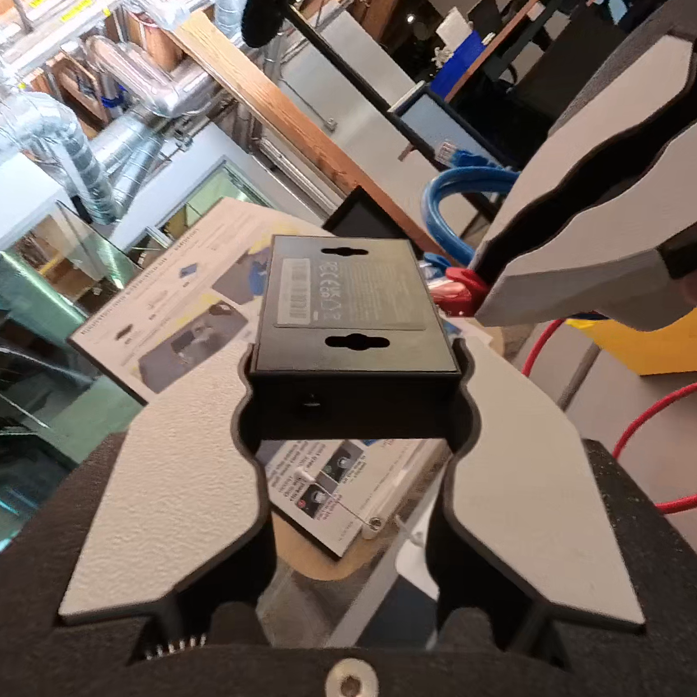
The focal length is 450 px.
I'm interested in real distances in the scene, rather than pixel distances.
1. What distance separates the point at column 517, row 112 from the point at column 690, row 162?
I'd say 310.8 cm.
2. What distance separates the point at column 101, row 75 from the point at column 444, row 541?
I'd say 400.6 cm.
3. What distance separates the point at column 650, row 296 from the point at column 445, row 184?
I'd say 8.4 cm.
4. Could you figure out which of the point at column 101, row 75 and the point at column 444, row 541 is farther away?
The farther one is the point at column 101, row 75.
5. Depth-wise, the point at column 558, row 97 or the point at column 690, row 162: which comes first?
It looks like the point at column 690, row 162 is nearer.
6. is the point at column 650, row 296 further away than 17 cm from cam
no
